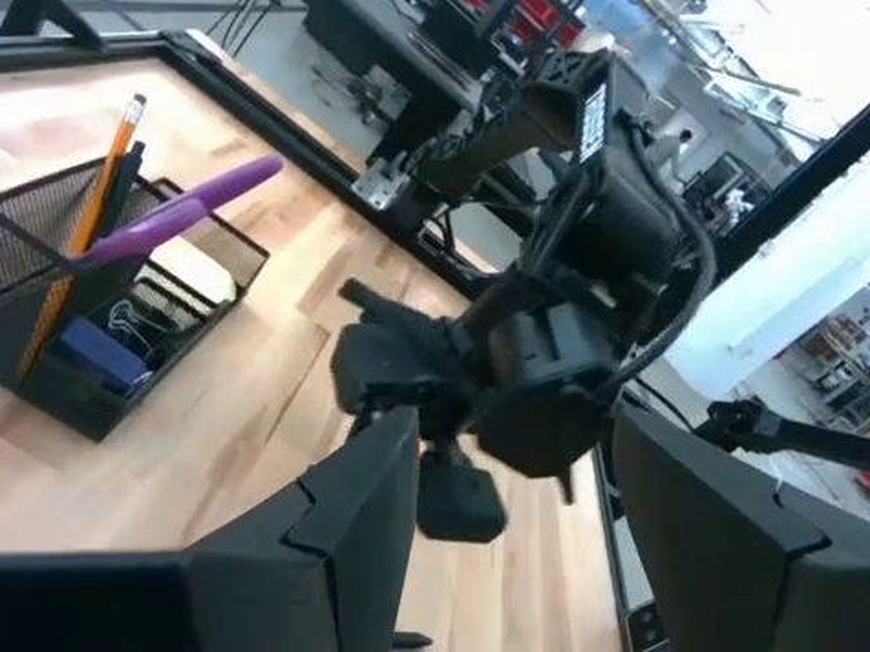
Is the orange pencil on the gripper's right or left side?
left
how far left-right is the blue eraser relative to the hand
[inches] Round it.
9 inches to the left to line up with the blue eraser.
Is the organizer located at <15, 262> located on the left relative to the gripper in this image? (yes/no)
yes
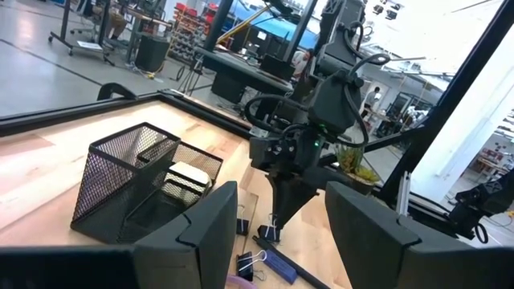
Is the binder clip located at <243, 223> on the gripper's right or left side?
left
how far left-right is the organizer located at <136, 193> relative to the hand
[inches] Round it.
6 inches to the left to line up with the organizer located at <136, 193>.
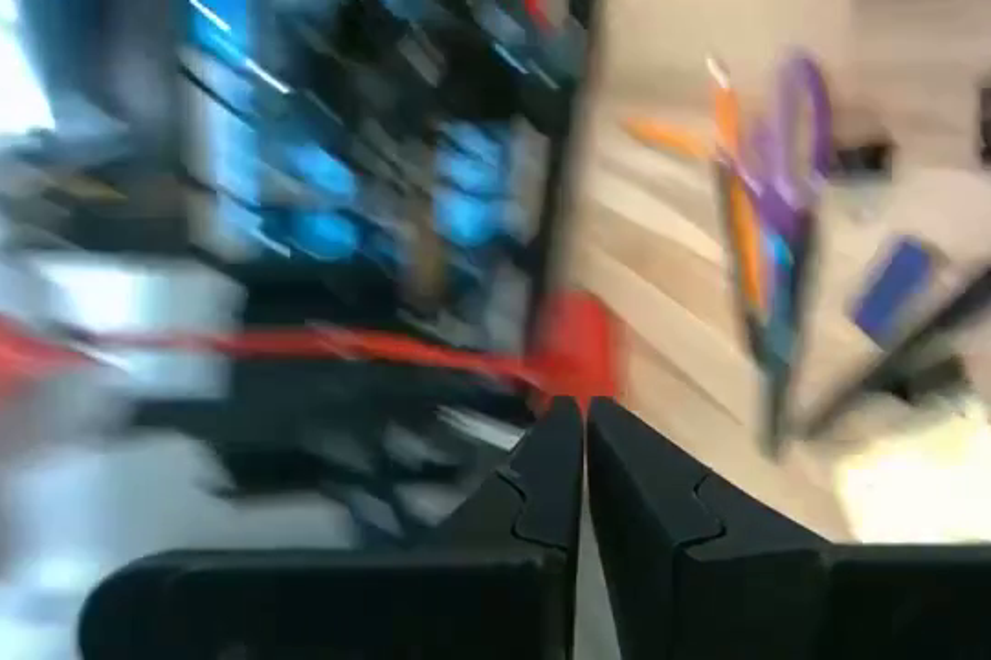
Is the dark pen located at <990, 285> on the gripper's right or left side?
right
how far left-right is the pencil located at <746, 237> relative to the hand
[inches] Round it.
5 inches to the right to line up with the pencil located at <746, 237>.
